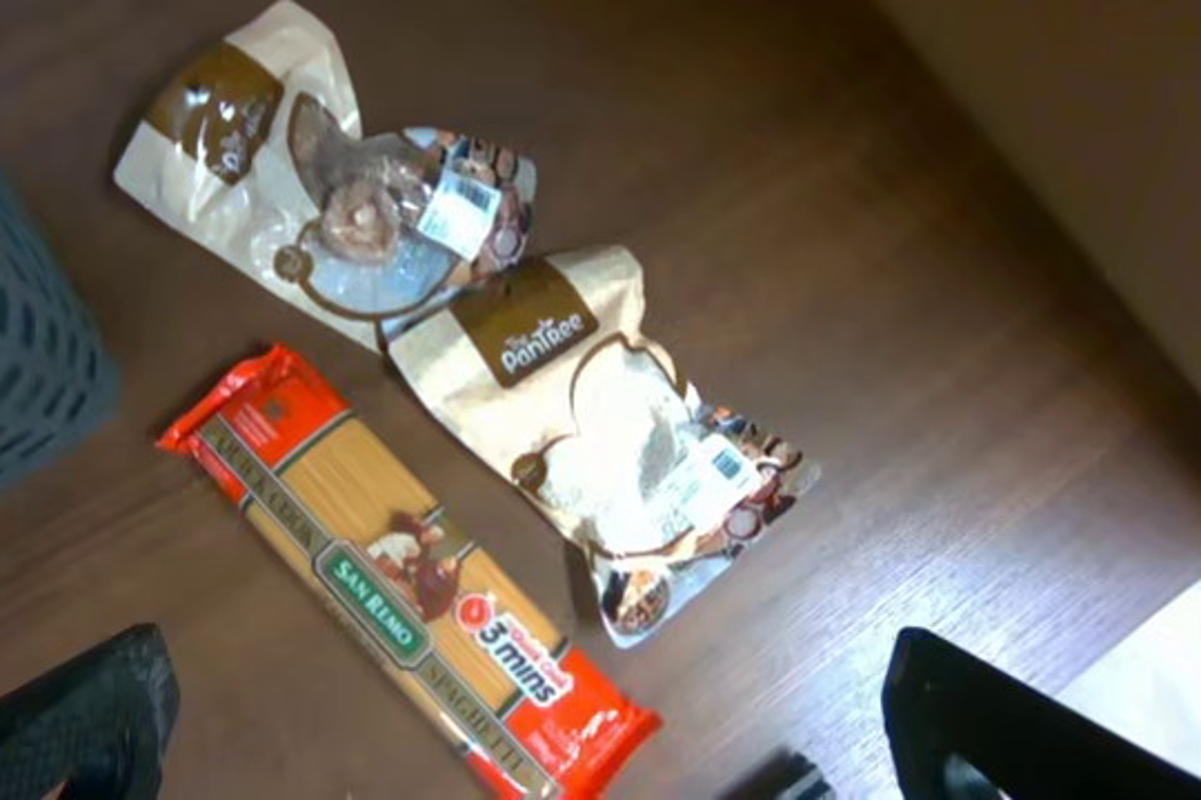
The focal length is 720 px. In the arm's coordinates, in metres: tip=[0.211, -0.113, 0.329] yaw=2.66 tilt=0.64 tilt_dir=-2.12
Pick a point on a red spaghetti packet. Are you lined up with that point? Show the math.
Red spaghetti packet: pixel (403, 601)
Where the gripper would land if it went straight down: (504, 581)
Gap right in the image ≈ -0.054 m
Gap up in the image ≈ -0.010 m
Image right, in the arm's axes = (cos(yaw), sin(yaw)) = (cos(2.66), sin(2.66)) = (-0.886, 0.463)
Image up, in the arm's axes = (-sin(yaw), cos(yaw)) = (-0.463, -0.886)
Move = gap right × image right + gap up × image up = -0.054 × (-0.886, 0.463) + (-0.010) × (-0.463, -0.886) = (0.052, -0.016) m
Goal = tip + move = (0.211, -0.113) + (0.052, -0.016) = (0.263, -0.129) m
Length of the move = √(0.052² + (-0.016)²) = 0.054 m
Lined up (within 0.02 m)? 0.054 ≥ 0.02, so no
